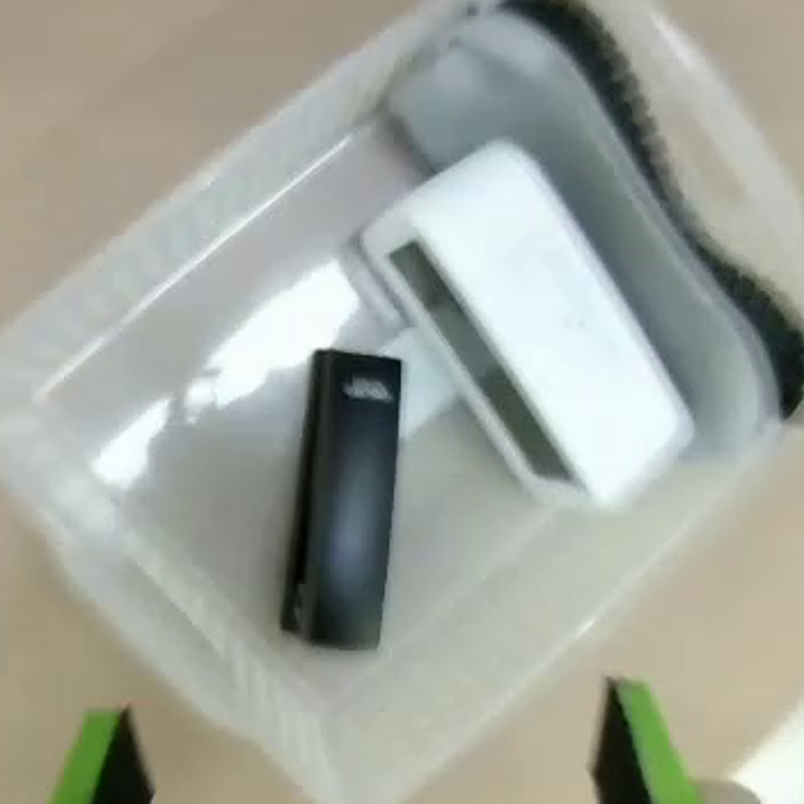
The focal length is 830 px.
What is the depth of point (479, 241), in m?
0.271
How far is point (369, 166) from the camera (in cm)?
33.5
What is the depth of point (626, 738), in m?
0.118
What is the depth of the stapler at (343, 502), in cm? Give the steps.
True span ~ 11.1 cm
Opposite edges: (327, 646), (360, 353)
Span in pixels = sqrt((360 - 327)**2 + (646 - 353)**2) = 295 px
Distance = focal length * true span / span in pixels = 830 * 11.1 / 295 = 31.2 cm
